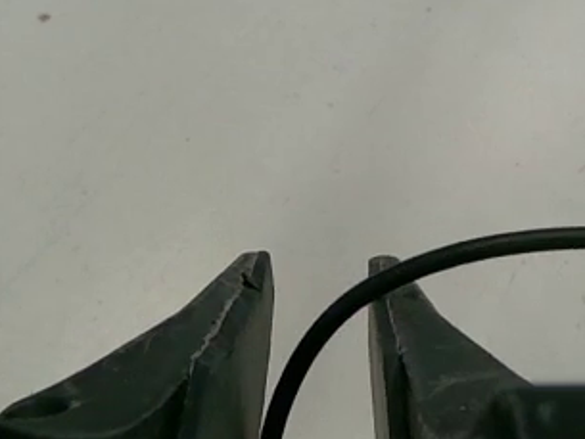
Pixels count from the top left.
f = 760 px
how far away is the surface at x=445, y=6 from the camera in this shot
55.4 cm.
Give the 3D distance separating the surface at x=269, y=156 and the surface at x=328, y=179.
3.9 cm.
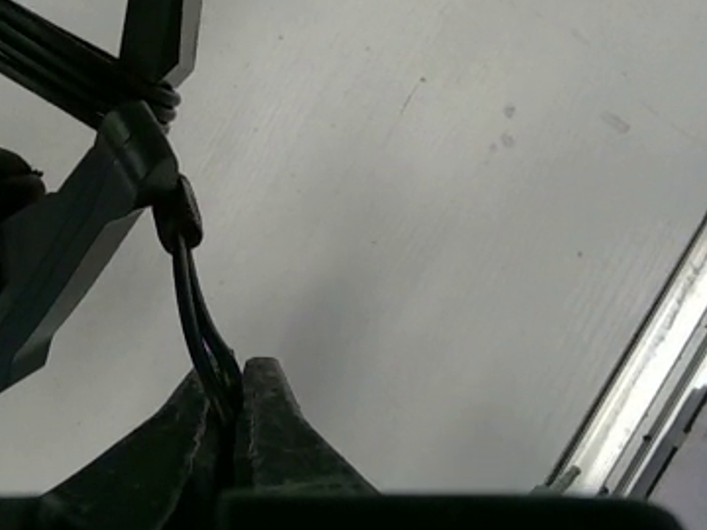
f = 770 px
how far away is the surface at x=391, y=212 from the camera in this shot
41.6 cm.
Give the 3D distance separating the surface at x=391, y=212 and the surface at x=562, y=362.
11.5 cm.
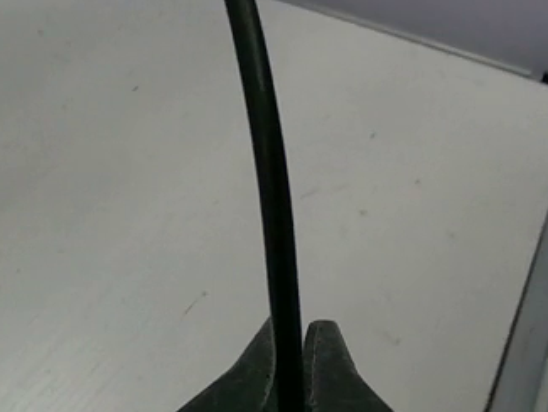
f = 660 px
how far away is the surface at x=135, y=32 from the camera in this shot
55.9 cm.
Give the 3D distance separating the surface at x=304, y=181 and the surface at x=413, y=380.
15.9 cm.
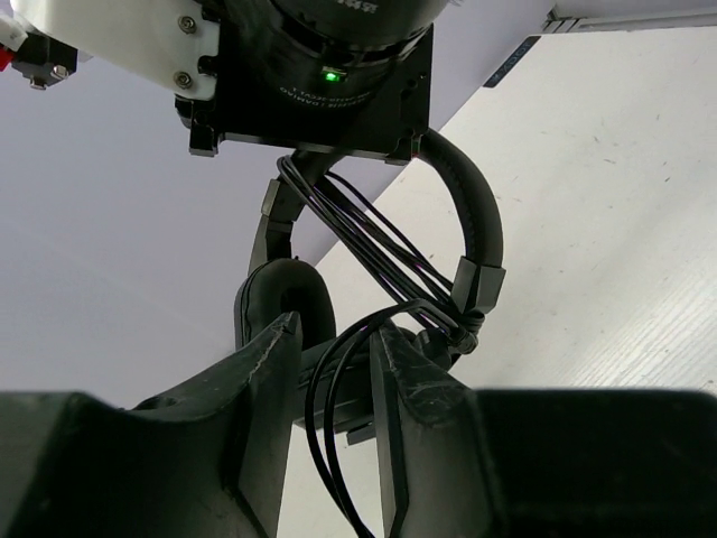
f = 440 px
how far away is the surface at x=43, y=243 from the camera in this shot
63.3 cm.
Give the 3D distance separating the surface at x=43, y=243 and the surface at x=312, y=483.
51.0 cm.
